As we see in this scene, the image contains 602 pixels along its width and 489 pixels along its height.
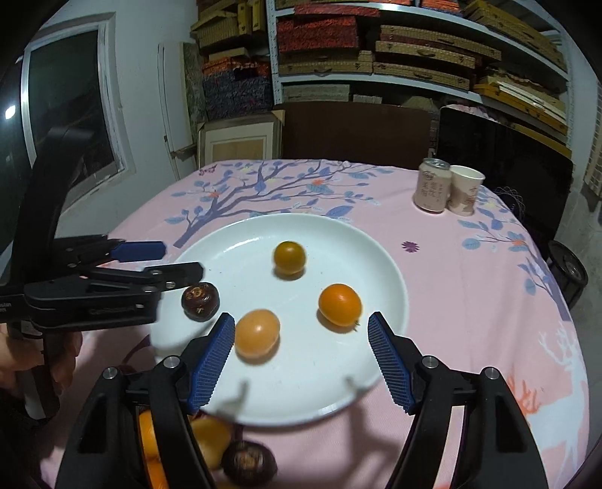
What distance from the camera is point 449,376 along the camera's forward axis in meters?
0.064

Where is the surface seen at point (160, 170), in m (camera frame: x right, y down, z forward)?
(-0.922, -0.554, 1.221)

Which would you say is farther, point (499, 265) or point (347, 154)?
point (347, 154)

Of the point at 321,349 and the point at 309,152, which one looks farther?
the point at 309,152

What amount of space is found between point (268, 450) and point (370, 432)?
76mm

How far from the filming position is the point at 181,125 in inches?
49.09

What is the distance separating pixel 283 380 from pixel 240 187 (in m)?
0.418

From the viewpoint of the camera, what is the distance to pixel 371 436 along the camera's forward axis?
13.0cm

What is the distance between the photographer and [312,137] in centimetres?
119.6

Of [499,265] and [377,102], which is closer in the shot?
[499,265]

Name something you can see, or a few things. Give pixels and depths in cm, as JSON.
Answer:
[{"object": "deeper orange fruit", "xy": [341, 304], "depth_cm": 19.4}, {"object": "pale orange fruit", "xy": [257, 332], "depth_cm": 17.6}]

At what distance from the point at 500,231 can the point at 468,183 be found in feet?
0.363

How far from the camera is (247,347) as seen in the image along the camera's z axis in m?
0.173

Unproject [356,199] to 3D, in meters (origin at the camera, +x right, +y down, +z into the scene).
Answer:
(0.101, -0.106, 0.413)

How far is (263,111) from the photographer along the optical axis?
121.0cm

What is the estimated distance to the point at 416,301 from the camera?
0.231 metres

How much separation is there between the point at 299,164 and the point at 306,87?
2.929 ft

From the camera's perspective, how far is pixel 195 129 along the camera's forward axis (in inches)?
52.99
